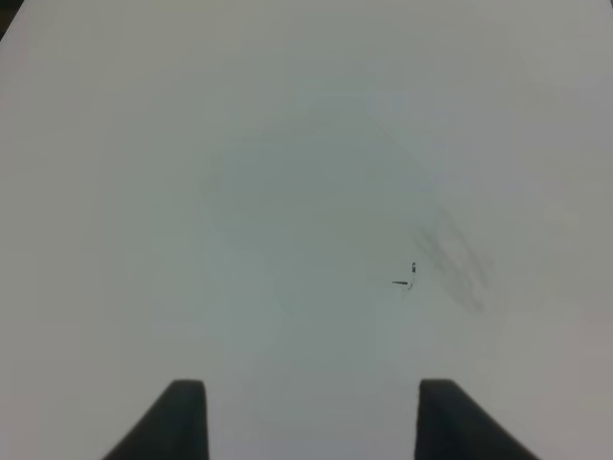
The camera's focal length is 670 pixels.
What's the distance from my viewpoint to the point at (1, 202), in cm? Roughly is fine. 43 centimetres
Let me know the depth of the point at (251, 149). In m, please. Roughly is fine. 0.46 metres
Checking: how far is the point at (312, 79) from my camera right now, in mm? 492 millimetres
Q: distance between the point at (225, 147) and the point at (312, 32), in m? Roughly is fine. 0.13 metres
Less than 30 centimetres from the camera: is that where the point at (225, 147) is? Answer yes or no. no
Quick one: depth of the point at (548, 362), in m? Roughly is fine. 0.38 metres
